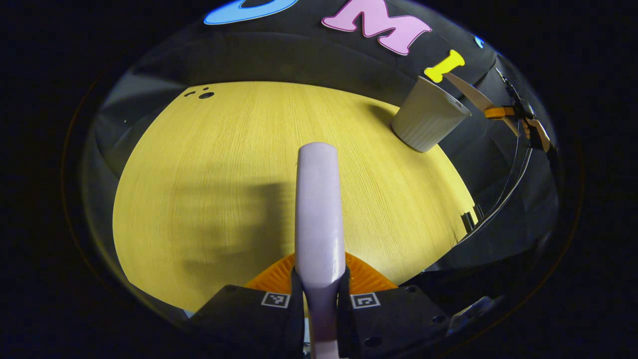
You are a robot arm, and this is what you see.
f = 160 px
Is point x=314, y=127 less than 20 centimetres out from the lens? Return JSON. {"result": false}
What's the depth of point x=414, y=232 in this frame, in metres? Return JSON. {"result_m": 0.294}
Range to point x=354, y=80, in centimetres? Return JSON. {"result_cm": 54.7}
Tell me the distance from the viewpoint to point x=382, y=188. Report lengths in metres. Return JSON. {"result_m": 0.338}
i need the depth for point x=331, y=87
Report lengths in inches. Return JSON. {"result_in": 23.1}
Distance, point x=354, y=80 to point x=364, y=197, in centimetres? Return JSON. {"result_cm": 59.1}
